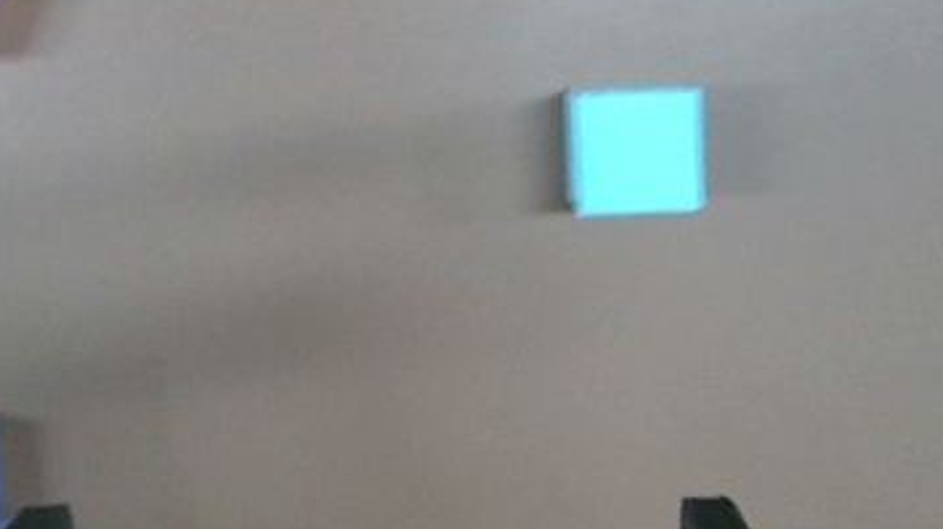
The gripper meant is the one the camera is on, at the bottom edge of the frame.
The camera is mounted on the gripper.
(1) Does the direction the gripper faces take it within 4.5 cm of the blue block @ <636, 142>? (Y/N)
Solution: N
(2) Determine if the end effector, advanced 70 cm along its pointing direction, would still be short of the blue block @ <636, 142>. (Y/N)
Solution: N
